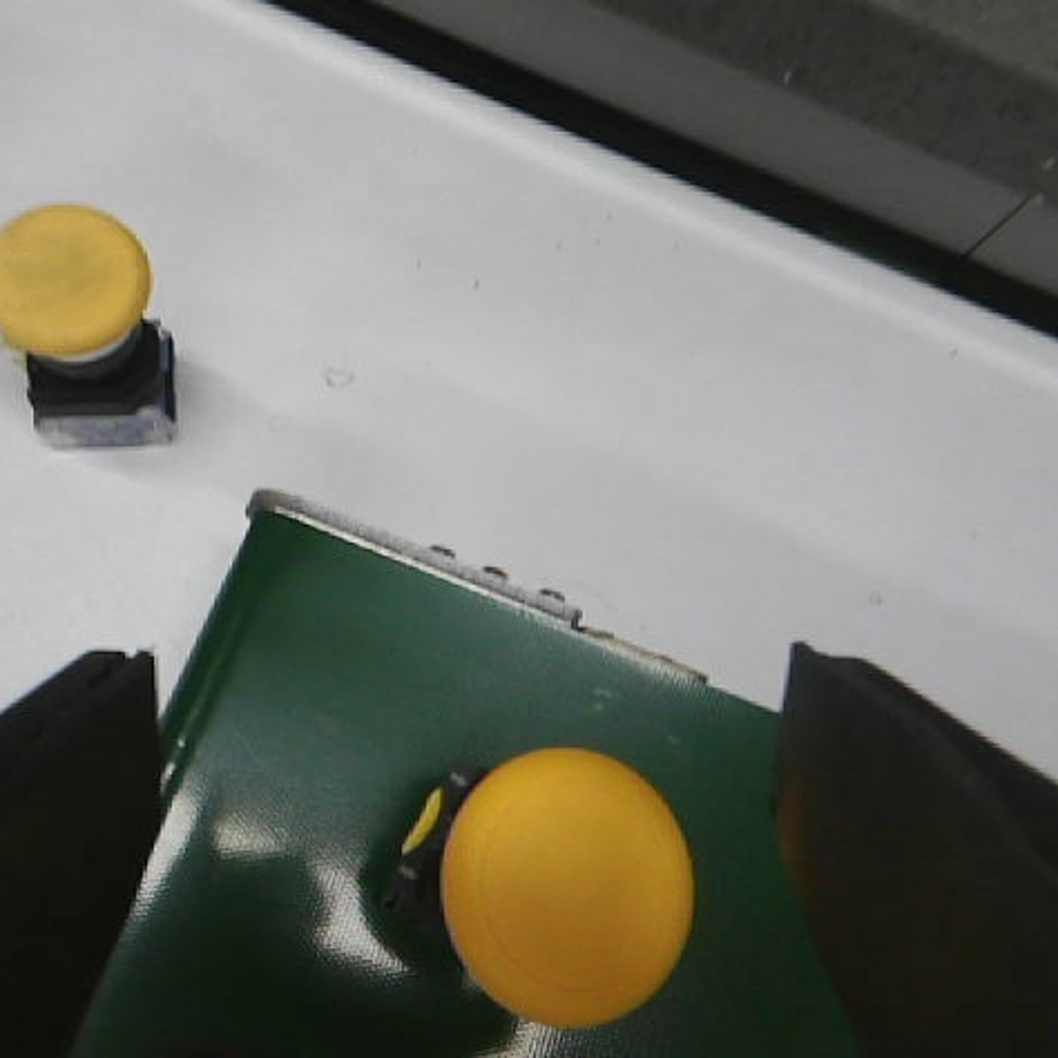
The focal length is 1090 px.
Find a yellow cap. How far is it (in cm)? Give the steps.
Pixel: (568, 869)
Endpoints: (443, 887), (693, 887)
Size in the image = 693 − 443 = 250 px
Actual size ≈ 3.8 cm
Depth = focal length × actual size / size in the image = 1090 × 3.8 / 250 = 16.6 cm
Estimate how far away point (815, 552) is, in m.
0.344
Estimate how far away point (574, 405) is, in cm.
34.7
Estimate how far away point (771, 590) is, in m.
0.337
